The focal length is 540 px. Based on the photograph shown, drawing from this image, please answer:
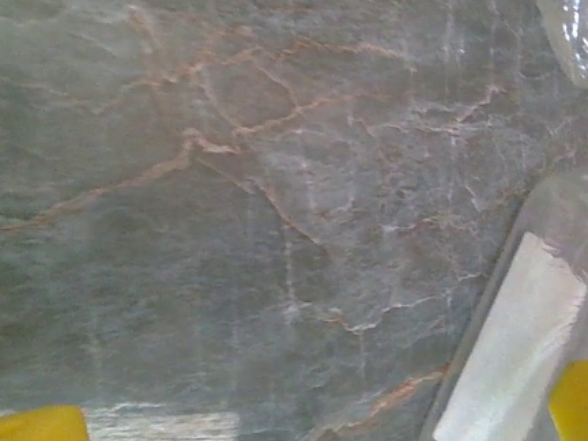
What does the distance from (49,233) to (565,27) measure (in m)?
0.157

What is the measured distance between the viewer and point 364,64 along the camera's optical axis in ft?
0.482

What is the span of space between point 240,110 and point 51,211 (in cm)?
4.7

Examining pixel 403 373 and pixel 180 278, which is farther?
pixel 403 373

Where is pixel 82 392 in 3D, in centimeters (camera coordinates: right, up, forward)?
(-4.7, -3.8, 12.2)

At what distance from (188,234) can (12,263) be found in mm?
36

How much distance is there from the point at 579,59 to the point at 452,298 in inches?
3.49

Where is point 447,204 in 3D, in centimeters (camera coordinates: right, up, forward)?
(5.1, 0.5, 17.3)

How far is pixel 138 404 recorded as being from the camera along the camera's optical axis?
0.425ft

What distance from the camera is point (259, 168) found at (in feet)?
0.446

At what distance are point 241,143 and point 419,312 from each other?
8.4cm

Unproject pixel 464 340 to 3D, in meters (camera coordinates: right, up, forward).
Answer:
(0.062, -0.044, 0.189)

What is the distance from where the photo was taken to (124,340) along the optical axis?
0.125m

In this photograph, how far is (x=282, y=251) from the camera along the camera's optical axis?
0.143 m

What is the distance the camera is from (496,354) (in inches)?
7.33

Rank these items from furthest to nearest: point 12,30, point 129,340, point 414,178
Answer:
1. point 414,178
2. point 129,340
3. point 12,30

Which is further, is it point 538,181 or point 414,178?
point 538,181

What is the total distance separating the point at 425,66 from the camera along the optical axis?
159 mm

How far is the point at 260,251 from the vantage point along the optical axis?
0.140m

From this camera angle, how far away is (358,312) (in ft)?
0.526

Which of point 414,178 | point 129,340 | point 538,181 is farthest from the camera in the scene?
point 538,181

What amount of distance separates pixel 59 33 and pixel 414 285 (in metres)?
0.120

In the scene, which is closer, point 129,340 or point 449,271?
point 129,340
